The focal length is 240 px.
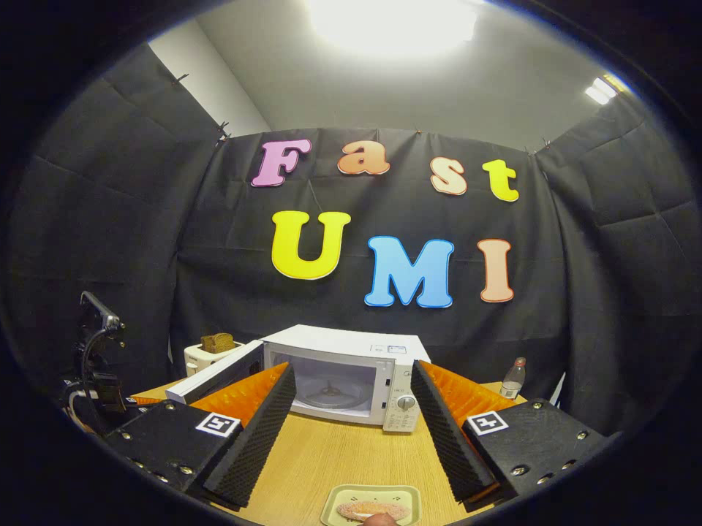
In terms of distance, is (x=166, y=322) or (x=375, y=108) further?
(x=375, y=108)

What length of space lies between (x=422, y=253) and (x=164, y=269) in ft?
3.88

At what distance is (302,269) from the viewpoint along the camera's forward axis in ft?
3.02

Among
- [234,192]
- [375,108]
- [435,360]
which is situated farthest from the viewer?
[375,108]

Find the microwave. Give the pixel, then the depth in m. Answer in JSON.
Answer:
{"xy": [352, 343], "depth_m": 0.572}

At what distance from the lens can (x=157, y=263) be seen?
0.86 metres

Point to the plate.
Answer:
(333, 504)

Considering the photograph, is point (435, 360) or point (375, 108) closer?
point (435, 360)

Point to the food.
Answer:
[370, 509]

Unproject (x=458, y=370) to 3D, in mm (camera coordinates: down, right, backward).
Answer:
(488, 436, -787)

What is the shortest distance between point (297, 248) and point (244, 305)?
36.1 cm

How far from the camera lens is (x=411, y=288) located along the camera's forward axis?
2.876 ft

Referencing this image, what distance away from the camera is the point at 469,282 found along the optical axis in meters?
0.86

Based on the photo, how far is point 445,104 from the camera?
1707mm

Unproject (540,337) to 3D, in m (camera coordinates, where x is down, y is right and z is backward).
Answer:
(0.363, 0.824, -0.726)

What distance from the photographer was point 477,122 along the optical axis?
1.80m

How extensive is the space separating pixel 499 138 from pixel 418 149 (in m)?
1.85

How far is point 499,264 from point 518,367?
54.2 cm

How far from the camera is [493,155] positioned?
0.99 meters

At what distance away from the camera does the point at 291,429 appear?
0.40 meters
